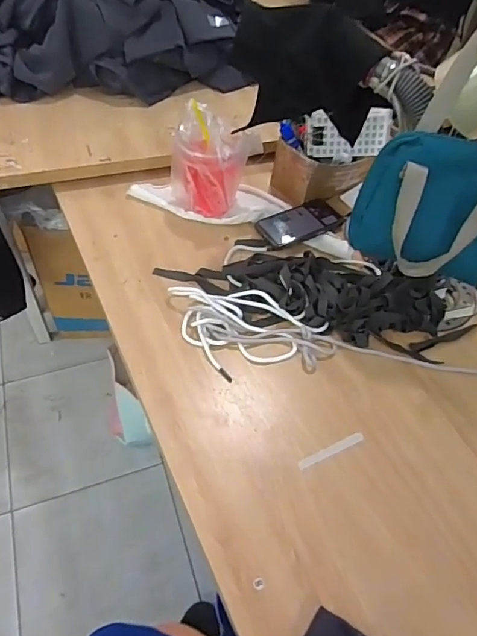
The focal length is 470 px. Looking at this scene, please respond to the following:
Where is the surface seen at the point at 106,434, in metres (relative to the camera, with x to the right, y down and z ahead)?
(-0.387, 0.343, 1.376)

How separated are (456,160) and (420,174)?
46mm

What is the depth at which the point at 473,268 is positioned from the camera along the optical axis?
59.8 cm

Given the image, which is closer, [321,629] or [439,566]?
[321,629]

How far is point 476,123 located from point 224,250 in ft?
1.342

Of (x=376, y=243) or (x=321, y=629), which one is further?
(x=376, y=243)

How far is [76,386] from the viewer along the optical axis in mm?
1468

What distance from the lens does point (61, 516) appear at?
122.9cm

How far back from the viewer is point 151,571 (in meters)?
1.160

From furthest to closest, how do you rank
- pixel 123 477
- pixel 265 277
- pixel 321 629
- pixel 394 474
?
pixel 123 477, pixel 265 277, pixel 394 474, pixel 321 629

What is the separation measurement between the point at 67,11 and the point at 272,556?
1046 millimetres

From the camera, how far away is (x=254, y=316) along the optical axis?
721 millimetres

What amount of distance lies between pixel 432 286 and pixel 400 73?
1.025 ft

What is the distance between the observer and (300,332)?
2.271ft

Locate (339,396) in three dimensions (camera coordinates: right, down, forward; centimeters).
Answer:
(14.0, 10.8, 64.7)

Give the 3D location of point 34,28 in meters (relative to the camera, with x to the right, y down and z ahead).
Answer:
(-0.422, -0.601, 0.959)

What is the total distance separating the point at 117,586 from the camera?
3.728 ft

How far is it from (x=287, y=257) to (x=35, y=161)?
499 mm

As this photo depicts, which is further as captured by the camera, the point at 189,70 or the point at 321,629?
the point at 189,70

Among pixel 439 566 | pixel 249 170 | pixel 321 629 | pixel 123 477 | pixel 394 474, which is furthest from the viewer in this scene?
pixel 123 477

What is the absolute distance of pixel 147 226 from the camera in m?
0.831

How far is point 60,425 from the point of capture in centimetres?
139.3

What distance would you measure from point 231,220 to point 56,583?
3.179ft
